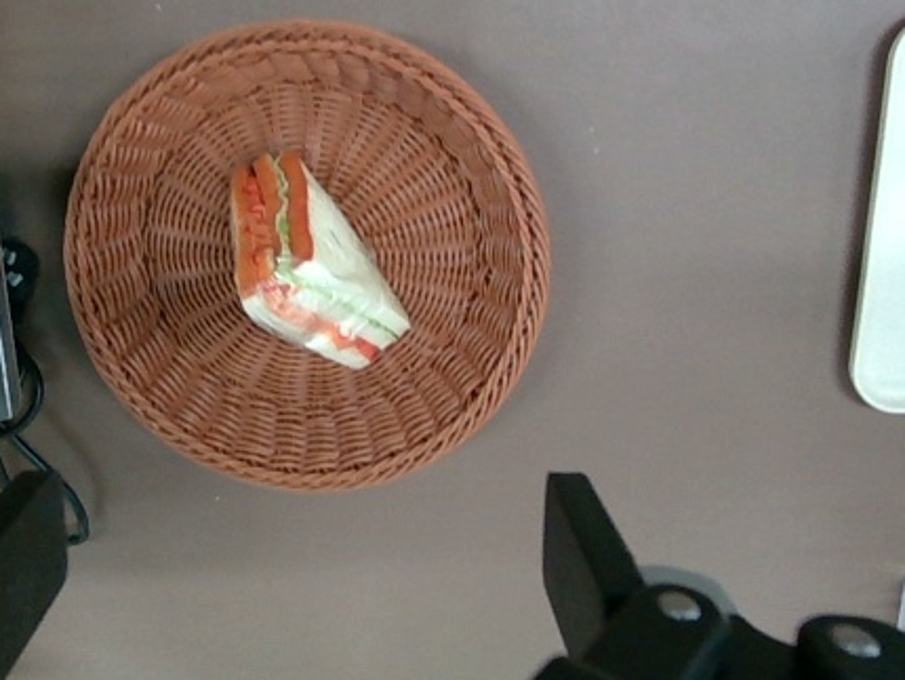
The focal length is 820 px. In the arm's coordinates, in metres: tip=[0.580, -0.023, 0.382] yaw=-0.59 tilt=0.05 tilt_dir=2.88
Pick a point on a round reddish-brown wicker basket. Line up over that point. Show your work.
Round reddish-brown wicker basket: pixel (177, 314)
Going straight down, the gripper lands at: (374, 201)
Offset right in the image ≈ -0.133 m
Offset up in the image ≈ -0.078 m
Image right, in the arm's axes = (cos(yaw), sin(yaw)) = (cos(-0.59), sin(-0.59)) = (0.831, -0.556)
Image up, in the arm's axes = (-sin(yaw), cos(yaw)) = (0.556, 0.831)
Move = offset right × image right + offset up × image up = -0.133 × (0.831, -0.556) + (-0.078) × (0.556, 0.831) = (-0.154, 0.009) m
Target = tip + move = (0.580, -0.023) + (-0.154, 0.009) = (0.426, -0.014) m
Distance to move = √((-0.154)² + 0.009²) = 0.154 m
Lined up already (within 0.02 m)? 0.154 ≥ 0.02, so no
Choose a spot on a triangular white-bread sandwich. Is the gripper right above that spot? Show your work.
Triangular white-bread sandwich: pixel (314, 262)
Going straight down, the gripper lands at: (374, 201)
Offset right in the image ≈ -0.026 m
Offset up in the image ≈ -0.013 m
Image right, in the arm's axes = (cos(yaw), sin(yaw)) = (cos(-0.59), sin(-0.59)) = (0.831, -0.556)
Image up, in the arm's axes = (-sin(yaw), cos(yaw)) = (0.556, 0.831)
Move = offset right × image right + offset up × image up = -0.026 × (0.831, -0.556) + (-0.013) × (0.556, 0.831) = (-0.029, 0.004) m
Target = tip + move = (0.580, -0.023) + (-0.029, 0.004) = (0.551, -0.019) m
Distance to move = √((-0.029)² + 0.004²) = 0.029 m
Lined up (within 0.02 m)? 0.029 ≥ 0.02, so no
